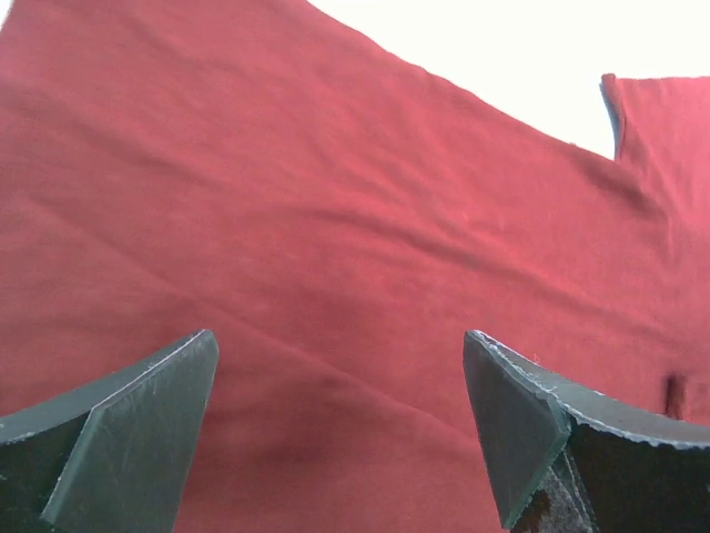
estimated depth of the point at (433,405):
0.210 metres
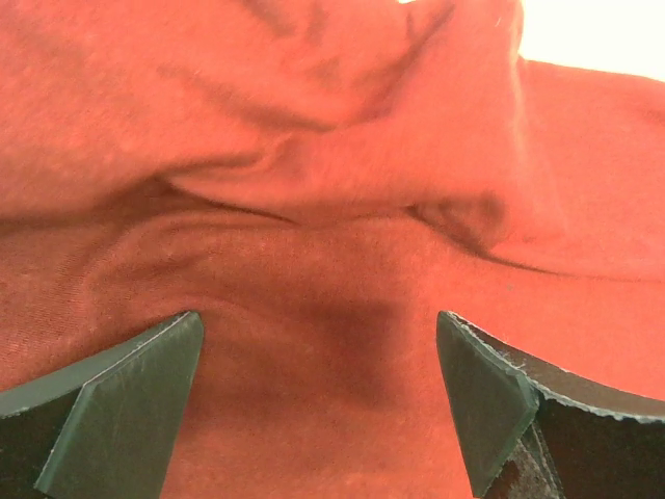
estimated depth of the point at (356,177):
0.127 metres
